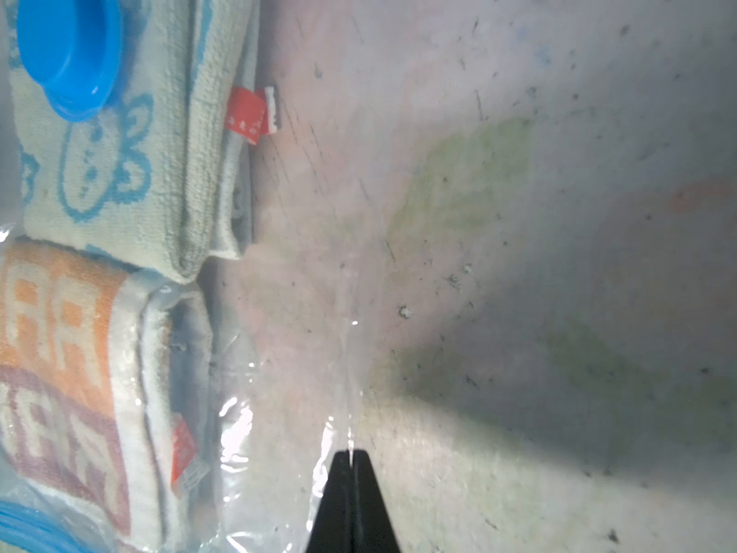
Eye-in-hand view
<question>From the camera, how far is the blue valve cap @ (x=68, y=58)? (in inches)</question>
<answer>4.0</answer>
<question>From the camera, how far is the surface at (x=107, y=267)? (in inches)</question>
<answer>4.8</answer>
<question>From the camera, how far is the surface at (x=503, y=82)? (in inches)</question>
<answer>3.8</answer>
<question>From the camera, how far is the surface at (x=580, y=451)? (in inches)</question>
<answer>3.9</answer>
